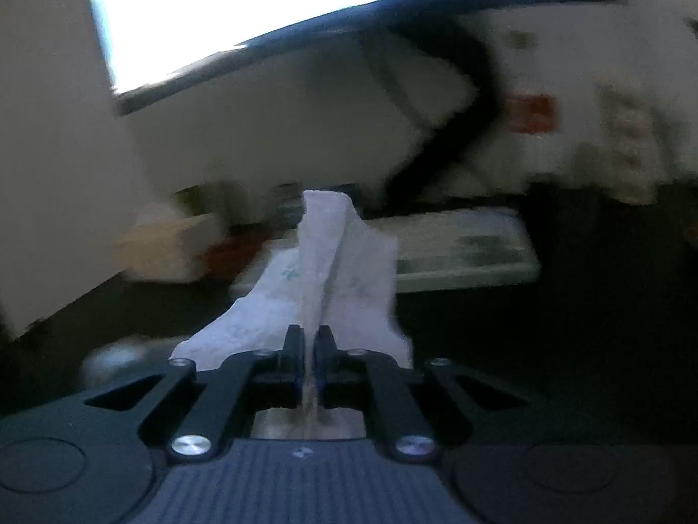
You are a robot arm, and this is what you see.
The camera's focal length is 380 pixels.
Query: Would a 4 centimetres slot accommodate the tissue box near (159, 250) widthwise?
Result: No.
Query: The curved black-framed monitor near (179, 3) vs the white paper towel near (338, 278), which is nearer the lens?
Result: white paper towel
